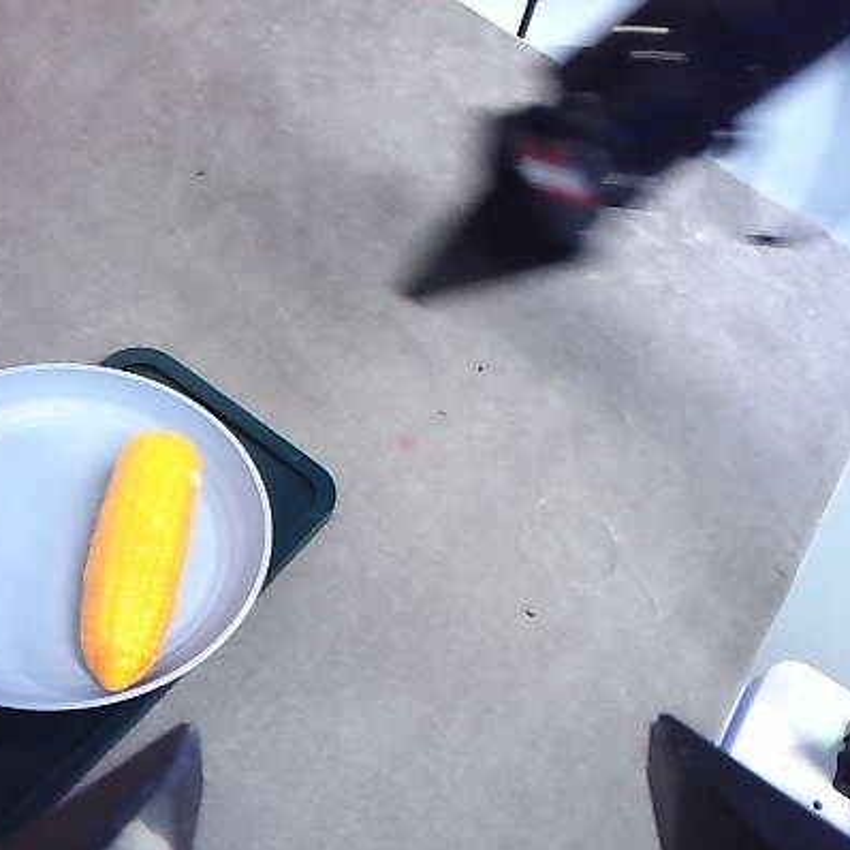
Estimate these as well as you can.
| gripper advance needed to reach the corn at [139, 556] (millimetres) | 338 |
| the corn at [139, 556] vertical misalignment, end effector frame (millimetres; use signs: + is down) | 117 |
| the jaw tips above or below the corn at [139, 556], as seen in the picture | below |
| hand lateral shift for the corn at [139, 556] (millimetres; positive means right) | -144 |
